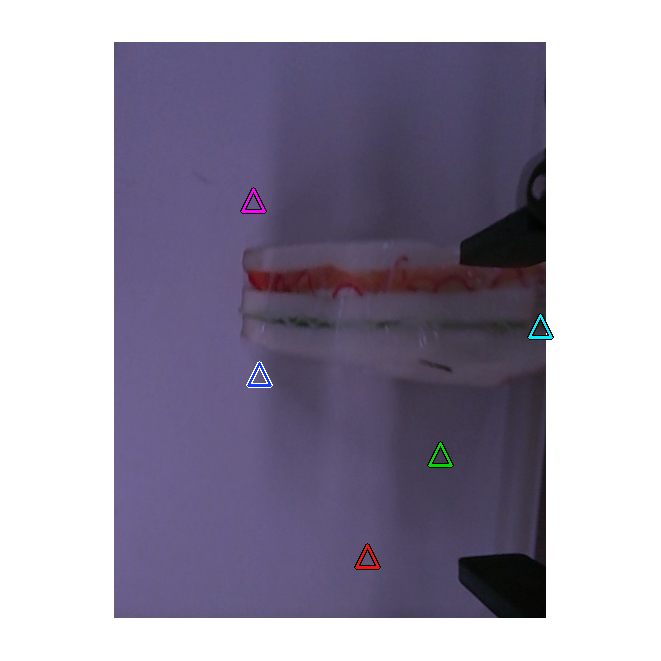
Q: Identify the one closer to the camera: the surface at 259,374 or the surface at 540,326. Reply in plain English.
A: Between the surface at 259,374 and the surface at 540,326, the lens is nearest to the surface at 540,326.
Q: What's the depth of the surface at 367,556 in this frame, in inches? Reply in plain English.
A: Looking through the camera, the surface at 367,556 is about 10.4 inches away.
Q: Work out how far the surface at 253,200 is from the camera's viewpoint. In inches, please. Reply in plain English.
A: The z-distance from the camera to the surface at 253,200 is 10.4 inches.
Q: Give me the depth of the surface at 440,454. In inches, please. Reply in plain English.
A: Seen from the camera, the surface at 440,454 lies at a depth of 11.0 inches.
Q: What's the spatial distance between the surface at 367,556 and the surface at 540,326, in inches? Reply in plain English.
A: As the crow flies, the surface at 367,556 to the surface at 540,326 is 6.0 inches.
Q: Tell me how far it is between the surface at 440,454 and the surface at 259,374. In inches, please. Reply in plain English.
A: The vector from the surface at 440,454 to the surface at 259,374 has a length of 4.5 inches.
